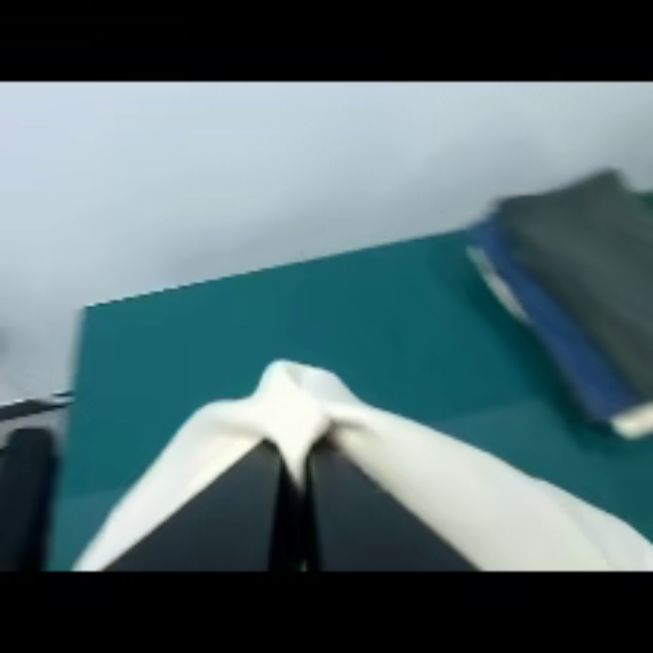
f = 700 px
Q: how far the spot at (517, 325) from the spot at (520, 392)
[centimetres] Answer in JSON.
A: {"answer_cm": 10.7}
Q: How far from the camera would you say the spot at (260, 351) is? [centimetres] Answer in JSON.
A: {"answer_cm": 89.9}
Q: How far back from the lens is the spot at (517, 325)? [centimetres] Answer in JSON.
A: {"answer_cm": 87.1}
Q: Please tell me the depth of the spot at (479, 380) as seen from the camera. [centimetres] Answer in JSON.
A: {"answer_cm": 82.0}
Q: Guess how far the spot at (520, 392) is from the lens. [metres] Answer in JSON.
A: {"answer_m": 0.800}
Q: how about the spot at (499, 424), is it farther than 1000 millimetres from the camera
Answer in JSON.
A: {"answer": false}
